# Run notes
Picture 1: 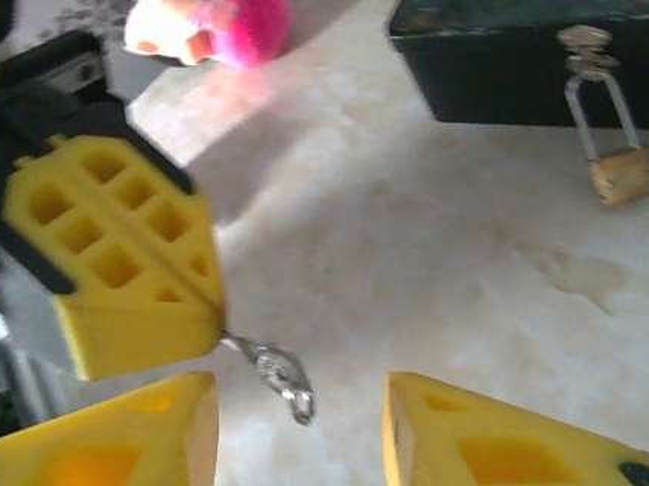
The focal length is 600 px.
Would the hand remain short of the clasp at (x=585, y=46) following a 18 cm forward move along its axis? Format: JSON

{"answer": true}

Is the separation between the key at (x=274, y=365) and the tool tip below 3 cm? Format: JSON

{"answer": false}

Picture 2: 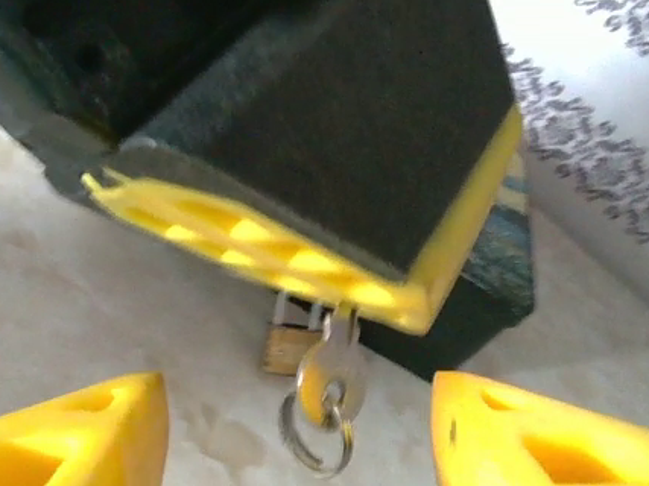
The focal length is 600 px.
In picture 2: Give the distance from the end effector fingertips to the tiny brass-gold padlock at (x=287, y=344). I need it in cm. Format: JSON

{"answer_cm": 23}

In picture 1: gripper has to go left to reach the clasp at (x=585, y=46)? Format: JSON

{"answer": false}

